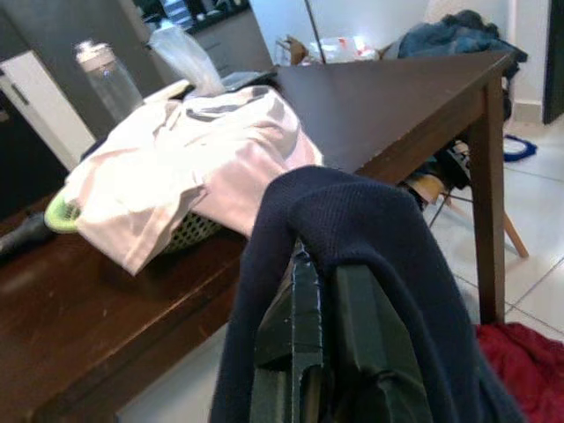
Point (459, 159) sits 76.4 cm from the camera.
From the camera's viewpoint, the farther of point (397, 172) and point (259, 226) is point (397, 172).
The estimated depth of point (189, 67) from the camera is 79.8 cm.
Of point (545, 248) and point (419, 185), the one farther from the camera is point (545, 248).
Point (117, 159) appears at a camera distance of 35.2 cm.
The distance of point (189, 67) from point (545, 248) is about 104.6 cm.
The estimated distance from point (419, 185) to point (117, 159) is 62.2 cm.
